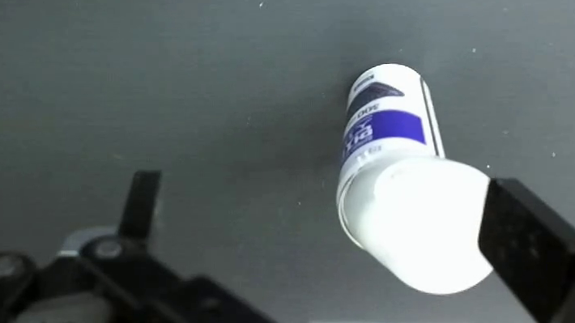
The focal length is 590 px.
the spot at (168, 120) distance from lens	20 in
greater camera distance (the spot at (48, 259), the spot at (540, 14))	the spot at (48, 259)
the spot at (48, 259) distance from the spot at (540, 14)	20 in
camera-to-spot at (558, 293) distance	5 in
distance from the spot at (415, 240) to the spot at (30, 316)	8 in
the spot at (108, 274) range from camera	4 in
